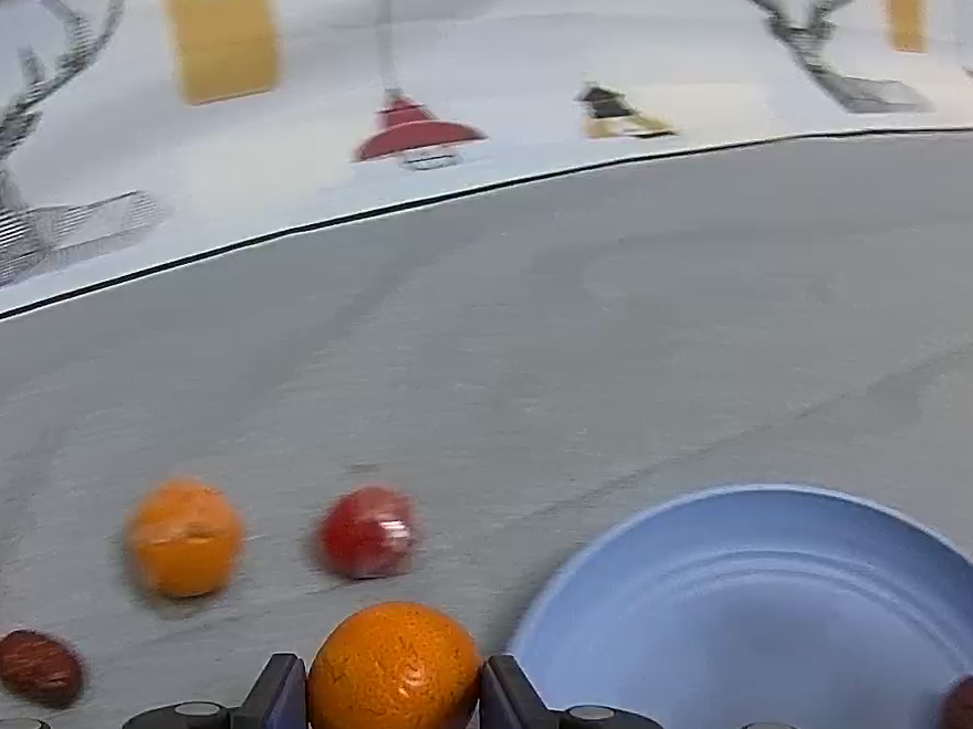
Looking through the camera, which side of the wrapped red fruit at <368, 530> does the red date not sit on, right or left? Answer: left
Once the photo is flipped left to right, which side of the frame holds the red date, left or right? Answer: left
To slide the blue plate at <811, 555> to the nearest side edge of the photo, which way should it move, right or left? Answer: right
